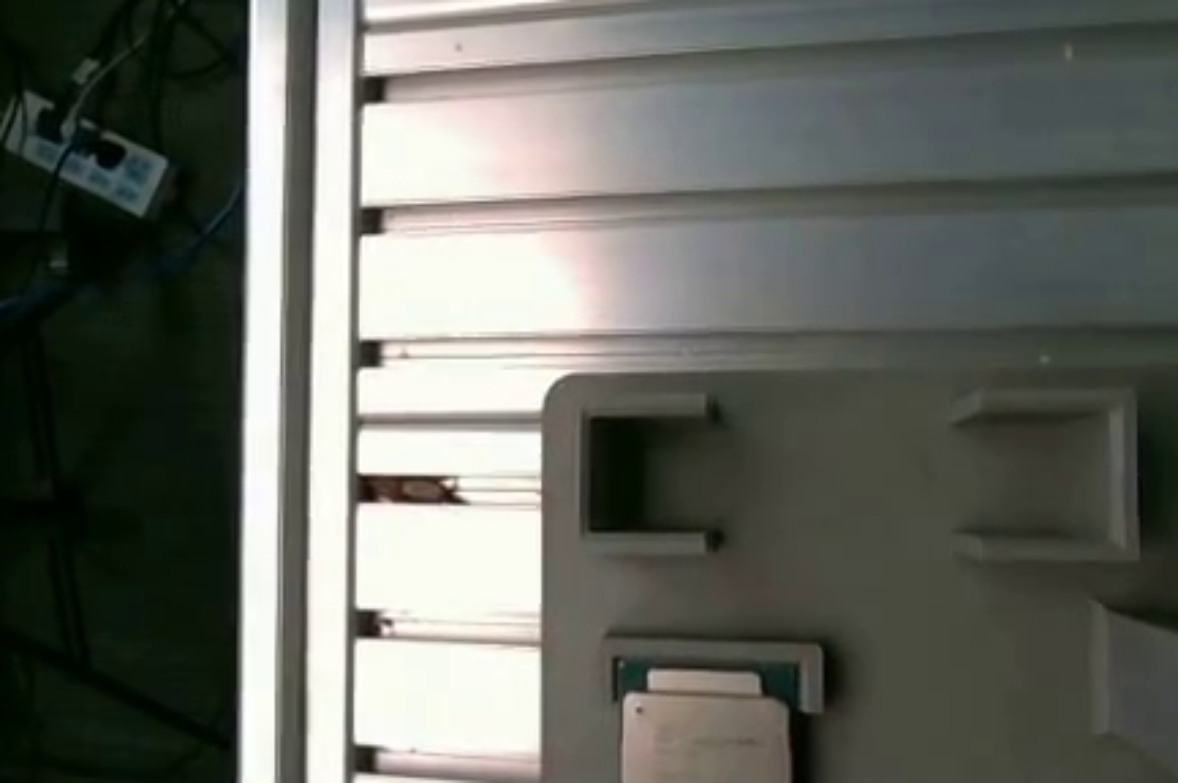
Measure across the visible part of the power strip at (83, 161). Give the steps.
True size ≈ 7.2 cm
Endpoints: (71, 187), (100, 128)
Apparent size = √((100 − 71)² + (187 − 128)²) = 66 px
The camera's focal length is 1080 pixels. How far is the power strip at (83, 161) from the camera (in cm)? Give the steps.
Depth = focal length × true size ÷ apparent size = 1080 × 7.2 ÷ 66 = 117.8 cm
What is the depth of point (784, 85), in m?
0.286
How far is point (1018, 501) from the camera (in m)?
0.261
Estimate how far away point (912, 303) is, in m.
0.274
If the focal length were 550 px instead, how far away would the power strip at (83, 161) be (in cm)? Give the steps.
Depth = focal length × true size ÷ apparent size = 550 × 7.2 ÷ 66 = 60.0 cm
